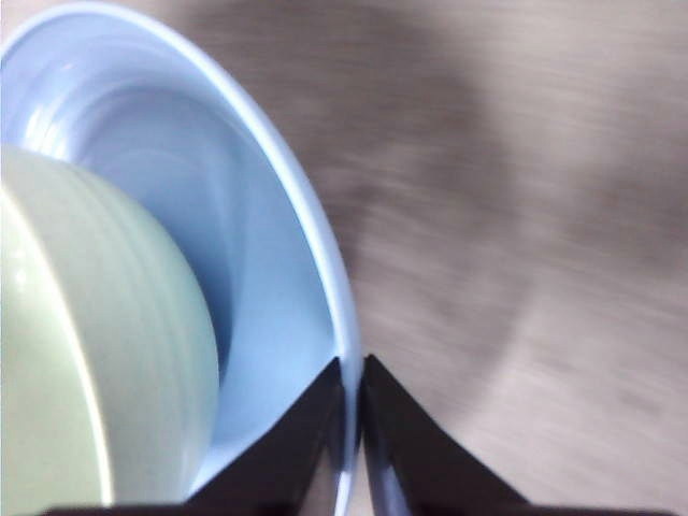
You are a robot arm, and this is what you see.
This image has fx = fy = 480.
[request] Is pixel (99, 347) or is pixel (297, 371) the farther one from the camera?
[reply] Pixel (297, 371), by depth.
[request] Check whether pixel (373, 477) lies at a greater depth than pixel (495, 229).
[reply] No.
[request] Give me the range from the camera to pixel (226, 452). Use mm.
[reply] Somewhere near 171mm.
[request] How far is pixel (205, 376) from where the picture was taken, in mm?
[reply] I'd estimate 124mm.
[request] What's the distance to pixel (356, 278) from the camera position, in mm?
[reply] 173mm or so.
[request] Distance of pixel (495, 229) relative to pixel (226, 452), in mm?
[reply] 119mm or so.
